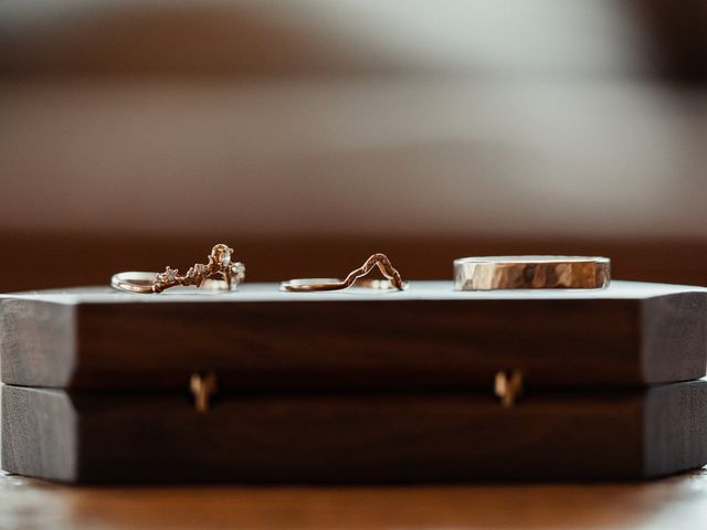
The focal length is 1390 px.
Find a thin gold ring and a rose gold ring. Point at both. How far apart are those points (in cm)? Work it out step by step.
Thin gold ring: at (531, 273), depth ≈ 19.2 cm
Rose gold ring: at (193, 276), depth ≈ 20.0 cm
Offset in the image plane ≈ 4.7 cm
Depth offset = 20.0 - 19.2 = 0.8 cm
Distance = sqrt(offset in the image plane^2 + depth offset^2) = sqrt(4.7^2 + 0.8^2) = 4.8 cm
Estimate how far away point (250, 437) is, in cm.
18.0
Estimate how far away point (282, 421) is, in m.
0.179
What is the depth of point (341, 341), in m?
0.177
